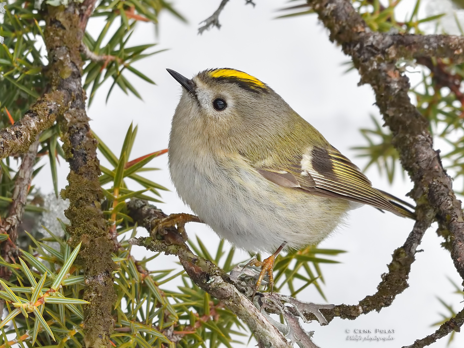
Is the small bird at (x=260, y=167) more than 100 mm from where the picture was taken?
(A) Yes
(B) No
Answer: A
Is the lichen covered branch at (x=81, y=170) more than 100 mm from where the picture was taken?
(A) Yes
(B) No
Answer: A
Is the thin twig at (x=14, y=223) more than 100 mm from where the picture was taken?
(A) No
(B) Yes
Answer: B
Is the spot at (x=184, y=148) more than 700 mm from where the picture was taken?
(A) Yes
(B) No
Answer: B
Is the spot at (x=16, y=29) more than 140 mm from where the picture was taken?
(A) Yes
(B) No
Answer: A
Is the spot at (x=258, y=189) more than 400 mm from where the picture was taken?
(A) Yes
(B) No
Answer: B
